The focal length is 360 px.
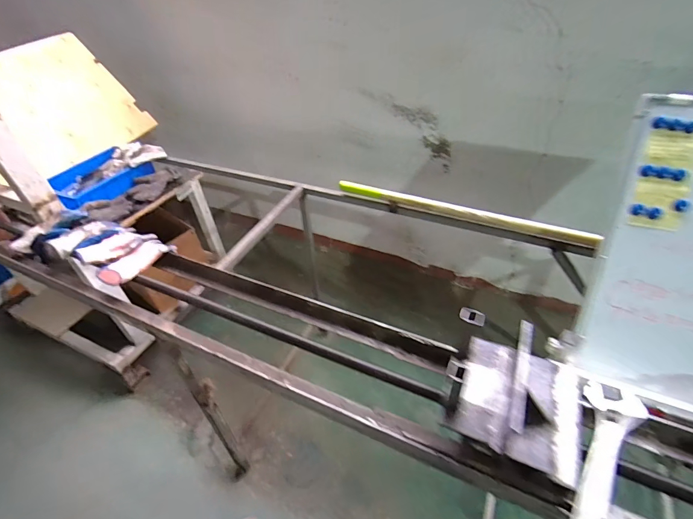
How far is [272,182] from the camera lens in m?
1.307

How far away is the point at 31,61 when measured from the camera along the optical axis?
143.5 cm

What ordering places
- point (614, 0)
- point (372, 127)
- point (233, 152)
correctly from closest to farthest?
point (614, 0), point (372, 127), point (233, 152)

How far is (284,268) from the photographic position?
2165 mm

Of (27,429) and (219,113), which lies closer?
(27,429)

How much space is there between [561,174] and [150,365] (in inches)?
76.69

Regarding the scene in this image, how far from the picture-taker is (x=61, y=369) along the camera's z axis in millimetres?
1562

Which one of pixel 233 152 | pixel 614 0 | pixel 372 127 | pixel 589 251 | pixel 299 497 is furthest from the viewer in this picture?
pixel 233 152

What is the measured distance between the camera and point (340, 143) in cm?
181.5

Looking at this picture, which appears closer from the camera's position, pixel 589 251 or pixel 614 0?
pixel 589 251

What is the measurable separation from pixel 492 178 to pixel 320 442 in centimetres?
141.0

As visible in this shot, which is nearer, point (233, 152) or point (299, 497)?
point (299, 497)

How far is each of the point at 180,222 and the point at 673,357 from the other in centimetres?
180.0

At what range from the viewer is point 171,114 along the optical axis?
2027 millimetres

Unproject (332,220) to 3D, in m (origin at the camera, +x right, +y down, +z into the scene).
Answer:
(-0.084, -0.230, 2.152)

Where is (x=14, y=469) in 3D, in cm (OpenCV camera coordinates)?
(-121.7, 77.1, 133.3)

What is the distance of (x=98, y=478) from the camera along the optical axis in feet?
4.250

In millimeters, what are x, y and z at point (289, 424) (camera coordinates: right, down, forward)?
(-236, 682, 1506)

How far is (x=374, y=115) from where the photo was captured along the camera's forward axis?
1657mm

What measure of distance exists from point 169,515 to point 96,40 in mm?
2262

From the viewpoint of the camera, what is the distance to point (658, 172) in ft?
2.664

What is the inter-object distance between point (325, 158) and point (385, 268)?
0.701 meters

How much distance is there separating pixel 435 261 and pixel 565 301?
0.656 metres
